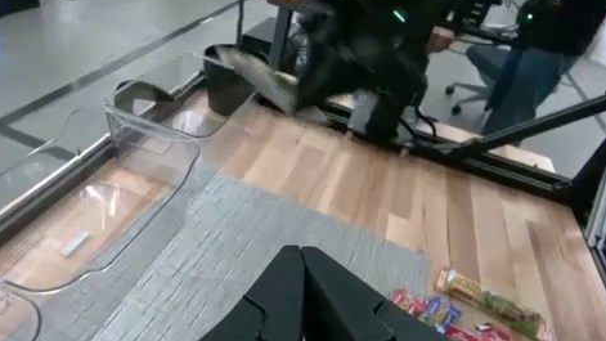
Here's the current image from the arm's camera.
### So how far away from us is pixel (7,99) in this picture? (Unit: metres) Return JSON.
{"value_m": 2.133}

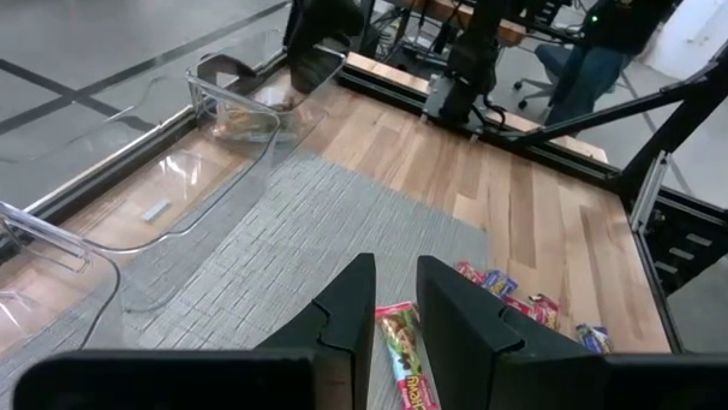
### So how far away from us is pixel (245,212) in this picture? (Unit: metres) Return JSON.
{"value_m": 0.489}

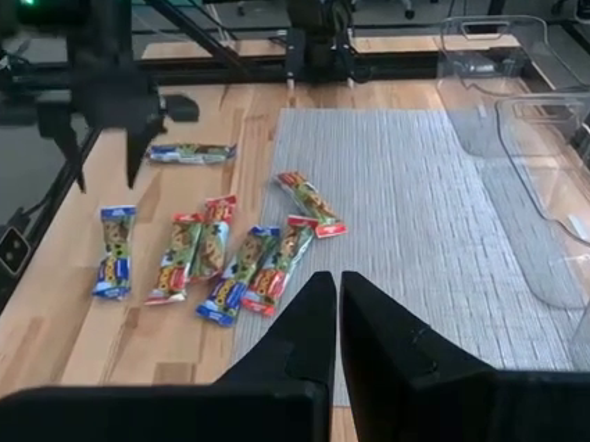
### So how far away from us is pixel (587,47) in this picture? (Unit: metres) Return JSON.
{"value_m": 2.843}

